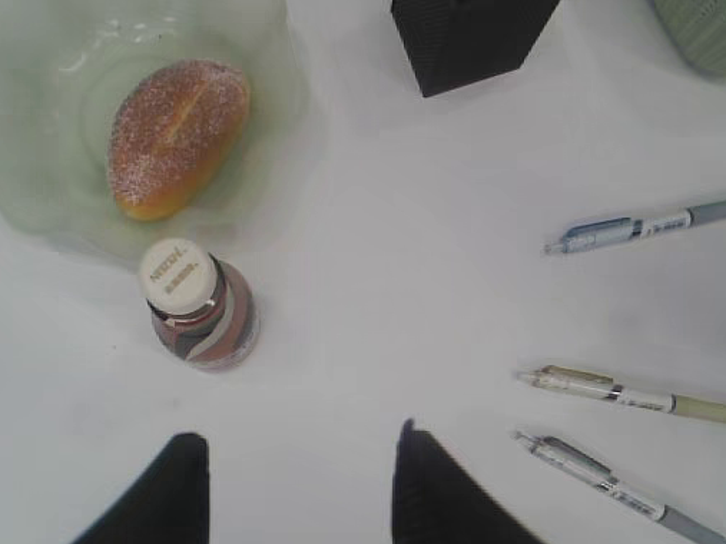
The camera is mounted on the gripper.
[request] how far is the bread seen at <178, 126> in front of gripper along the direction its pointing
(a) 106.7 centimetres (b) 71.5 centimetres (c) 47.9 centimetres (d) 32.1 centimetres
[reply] d
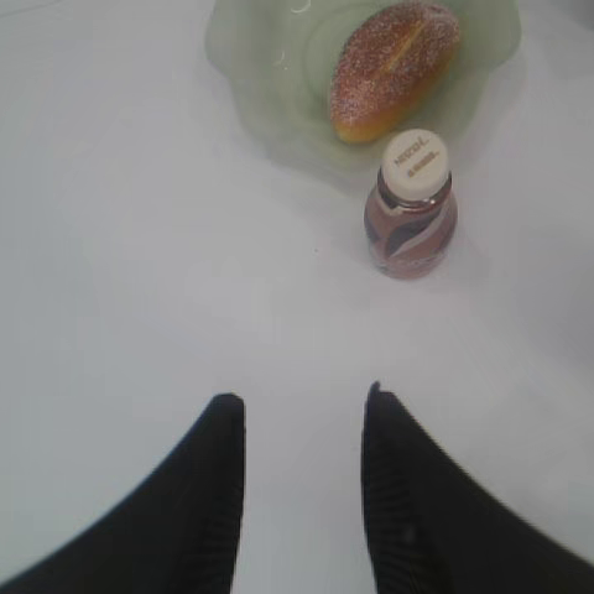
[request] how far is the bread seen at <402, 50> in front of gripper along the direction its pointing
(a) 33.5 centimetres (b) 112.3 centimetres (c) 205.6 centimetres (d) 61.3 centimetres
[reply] a
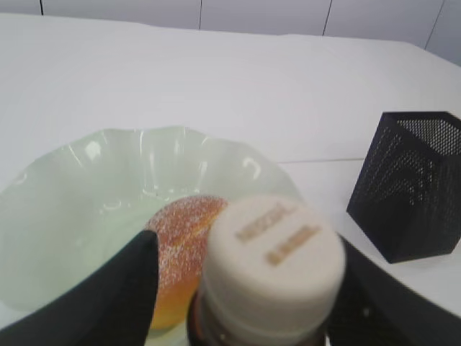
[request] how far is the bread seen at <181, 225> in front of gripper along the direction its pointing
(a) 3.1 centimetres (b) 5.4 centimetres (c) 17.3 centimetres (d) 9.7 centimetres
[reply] d
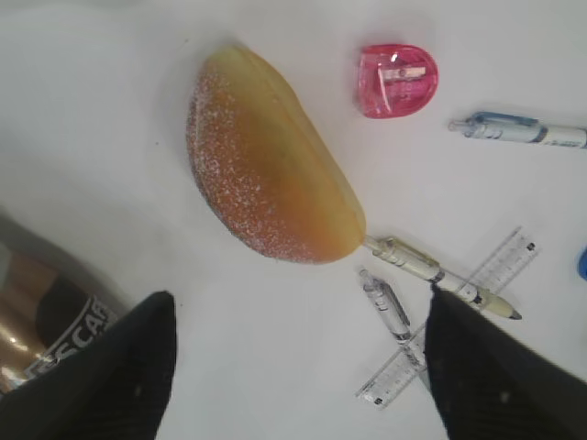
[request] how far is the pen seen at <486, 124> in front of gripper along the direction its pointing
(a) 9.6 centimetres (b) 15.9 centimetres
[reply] b
